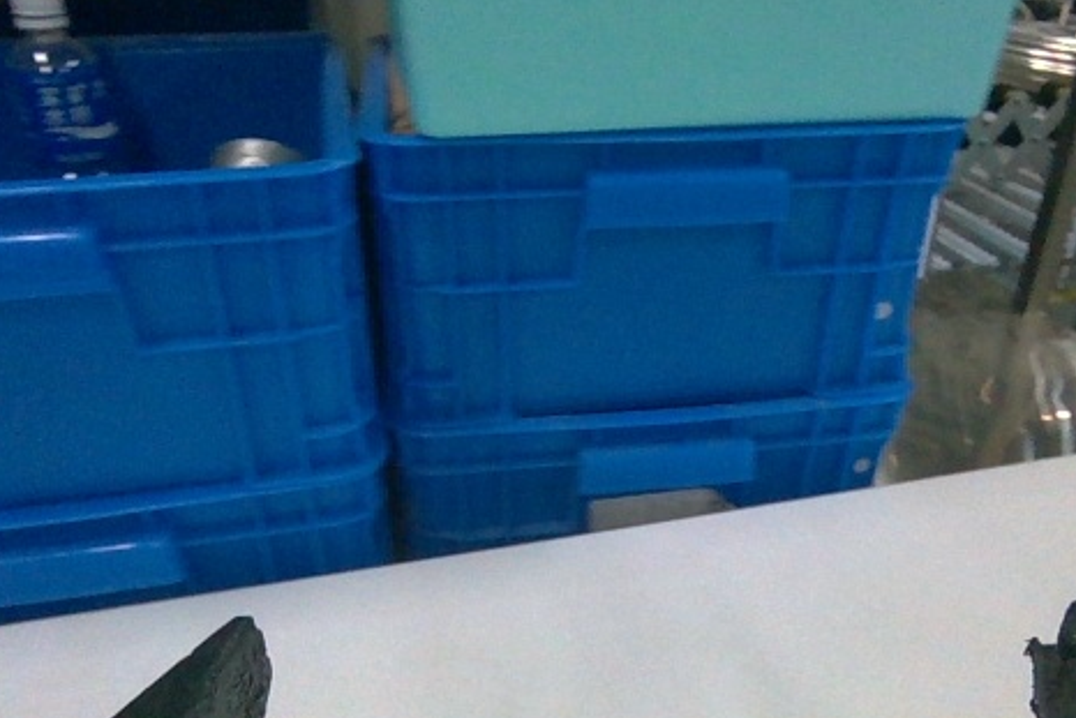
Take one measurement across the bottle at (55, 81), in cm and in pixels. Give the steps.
Physical span ≈ 5.3 cm
Endpoints: (20, 92), (97, 69)
Span in the image = √((97 - 20)² + (92 - 69)²) = 80 px
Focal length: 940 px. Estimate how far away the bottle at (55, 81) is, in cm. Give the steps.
Distance = focal length × physical span / span in the image = 940 × 5.3 / 80 = 62.3 cm
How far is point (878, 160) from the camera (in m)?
0.496
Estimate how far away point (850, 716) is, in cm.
41.4
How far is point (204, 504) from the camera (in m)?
0.470
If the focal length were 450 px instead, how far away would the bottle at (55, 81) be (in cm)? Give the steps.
Distance = focal length × physical span / span in the image = 450 × 5.3 / 80 = 29.8 cm
